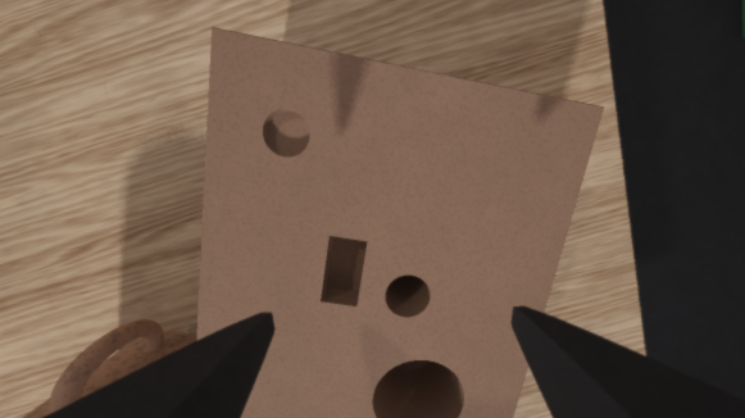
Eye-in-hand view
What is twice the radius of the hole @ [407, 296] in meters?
0.021 m

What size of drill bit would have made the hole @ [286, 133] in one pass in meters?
0.019 m

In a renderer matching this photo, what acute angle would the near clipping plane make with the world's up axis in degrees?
82°

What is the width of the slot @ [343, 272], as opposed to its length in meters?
0.016 m

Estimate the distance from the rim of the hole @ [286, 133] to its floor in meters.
0.005 m

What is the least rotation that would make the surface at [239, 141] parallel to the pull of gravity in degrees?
90°

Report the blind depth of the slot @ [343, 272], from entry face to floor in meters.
0.017 m

